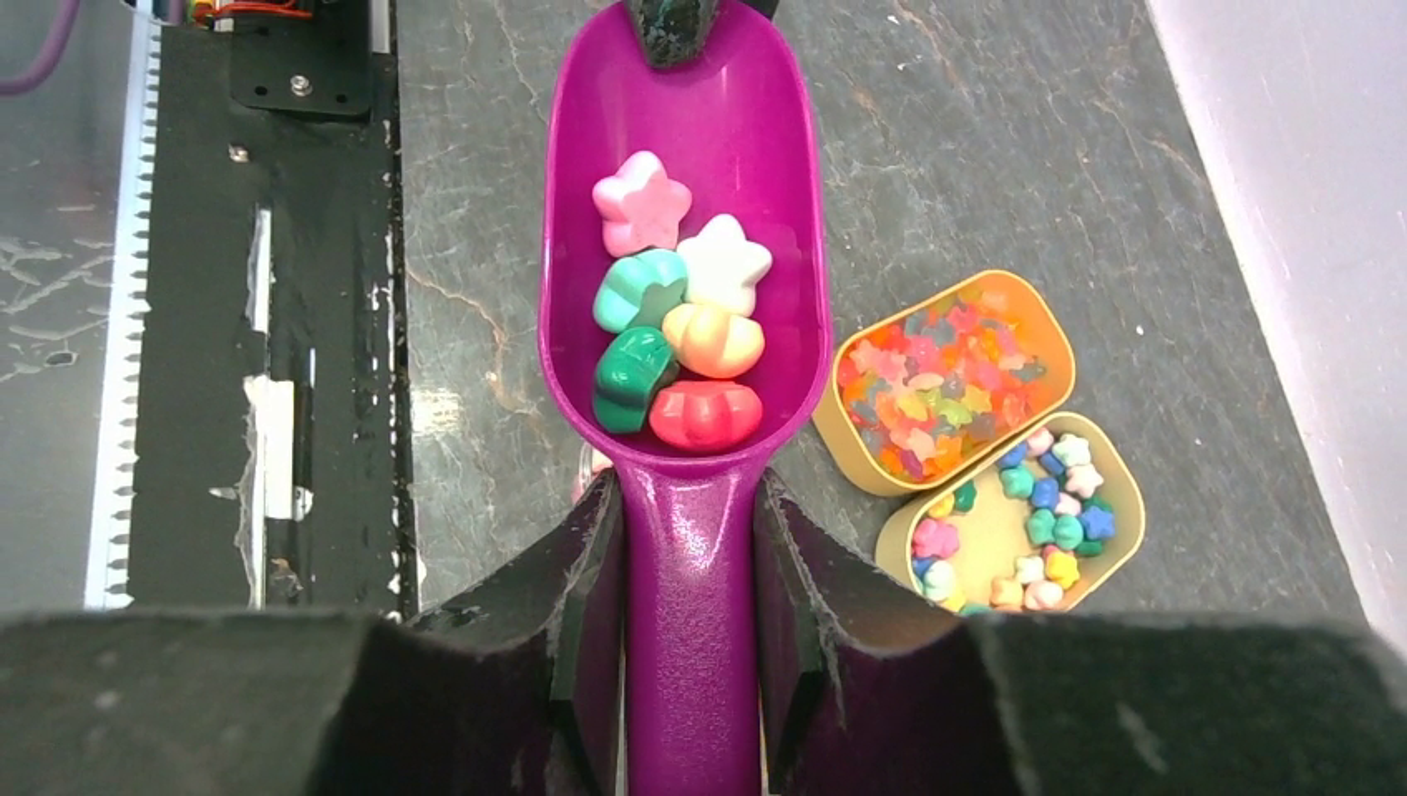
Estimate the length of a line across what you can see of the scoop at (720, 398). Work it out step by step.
Real size ≈ 4.9 cm
Endpoints: (555, 398), (817, 398)
Apparent size = 817 − 555 = 262 px
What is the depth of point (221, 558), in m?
0.33
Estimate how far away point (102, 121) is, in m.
0.37
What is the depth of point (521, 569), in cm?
9.2
